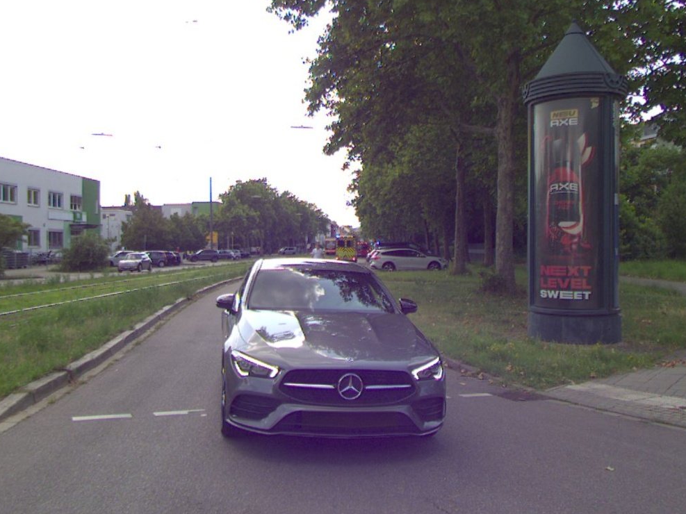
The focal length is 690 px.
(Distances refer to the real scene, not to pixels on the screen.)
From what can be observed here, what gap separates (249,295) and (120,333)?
453 centimetres

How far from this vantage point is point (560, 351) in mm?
10355

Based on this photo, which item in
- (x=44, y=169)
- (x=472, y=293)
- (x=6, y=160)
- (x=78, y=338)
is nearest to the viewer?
(x=78, y=338)

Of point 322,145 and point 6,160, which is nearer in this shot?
point 322,145

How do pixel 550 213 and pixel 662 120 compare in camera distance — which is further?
pixel 662 120

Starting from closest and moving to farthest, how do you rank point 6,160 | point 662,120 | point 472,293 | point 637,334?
point 637,334 → point 662,120 → point 472,293 → point 6,160

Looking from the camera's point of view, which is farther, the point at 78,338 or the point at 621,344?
the point at 621,344

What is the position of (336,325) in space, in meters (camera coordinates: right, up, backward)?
(-0.06, -0.53, -5.55)

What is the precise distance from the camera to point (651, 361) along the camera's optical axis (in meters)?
10.2

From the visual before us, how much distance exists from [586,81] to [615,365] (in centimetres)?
464

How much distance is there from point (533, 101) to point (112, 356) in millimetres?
8131

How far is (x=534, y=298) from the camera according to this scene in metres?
12.5

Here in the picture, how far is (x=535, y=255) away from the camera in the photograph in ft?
40.9

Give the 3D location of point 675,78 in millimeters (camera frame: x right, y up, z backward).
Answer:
(7822, 4095, -17034)

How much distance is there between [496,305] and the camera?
15.9m

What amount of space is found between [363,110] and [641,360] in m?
15.1

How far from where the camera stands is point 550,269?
12.1 m

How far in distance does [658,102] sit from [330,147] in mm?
12956

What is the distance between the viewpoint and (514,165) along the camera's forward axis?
19.4m

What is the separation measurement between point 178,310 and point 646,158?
2413 inches

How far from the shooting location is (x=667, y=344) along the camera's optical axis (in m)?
12.4

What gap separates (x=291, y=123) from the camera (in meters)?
38.7

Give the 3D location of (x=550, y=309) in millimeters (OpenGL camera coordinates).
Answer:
(3485, -853, -12084)
